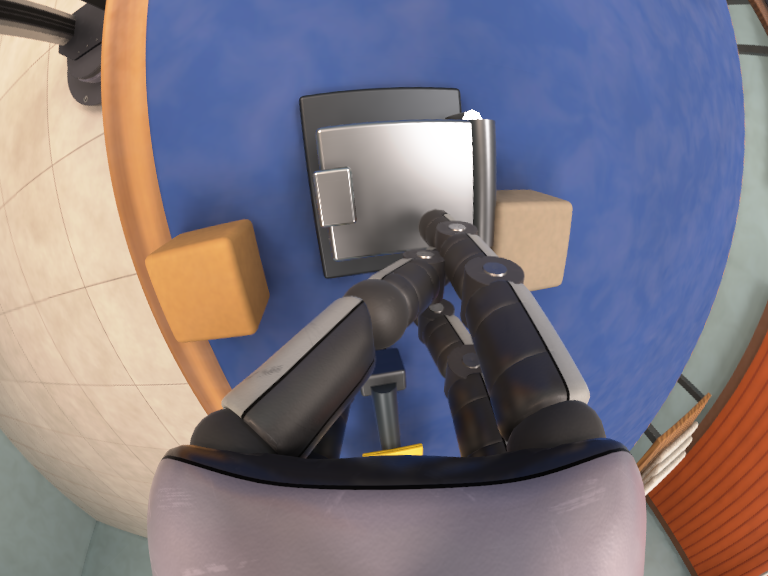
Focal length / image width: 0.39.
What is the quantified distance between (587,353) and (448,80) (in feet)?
1.080

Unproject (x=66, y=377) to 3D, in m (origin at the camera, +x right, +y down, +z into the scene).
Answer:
(-2.062, 0.581, 1.056)

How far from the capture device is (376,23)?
13.2cm

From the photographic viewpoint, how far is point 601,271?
24.4 cm

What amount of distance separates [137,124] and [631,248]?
465 millimetres

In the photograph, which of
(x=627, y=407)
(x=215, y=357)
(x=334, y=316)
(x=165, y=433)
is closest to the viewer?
(x=334, y=316)

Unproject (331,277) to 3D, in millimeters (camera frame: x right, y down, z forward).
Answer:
(-35, -7, 196)

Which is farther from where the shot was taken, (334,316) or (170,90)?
(170,90)

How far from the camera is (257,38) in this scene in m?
0.125

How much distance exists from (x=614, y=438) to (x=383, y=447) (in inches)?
24.58

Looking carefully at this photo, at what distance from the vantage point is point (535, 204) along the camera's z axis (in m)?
0.151

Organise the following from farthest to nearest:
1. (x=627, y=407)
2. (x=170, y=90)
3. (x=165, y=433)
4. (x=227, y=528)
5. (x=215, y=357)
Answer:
1. (x=165, y=433)
2. (x=627, y=407)
3. (x=215, y=357)
4. (x=170, y=90)
5. (x=227, y=528)

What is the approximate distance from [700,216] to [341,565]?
0.533 metres

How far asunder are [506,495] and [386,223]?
0.443ft

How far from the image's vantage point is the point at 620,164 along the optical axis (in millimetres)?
196

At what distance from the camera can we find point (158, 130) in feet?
0.448

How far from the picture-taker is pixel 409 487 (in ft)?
0.094

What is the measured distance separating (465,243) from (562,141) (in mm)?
173

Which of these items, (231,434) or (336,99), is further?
(336,99)

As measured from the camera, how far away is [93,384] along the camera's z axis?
3.643 ft

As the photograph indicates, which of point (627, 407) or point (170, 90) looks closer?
point (170, 90)

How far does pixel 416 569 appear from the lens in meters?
0.019

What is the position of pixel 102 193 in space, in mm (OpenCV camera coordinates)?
(-1116, -375, 753)
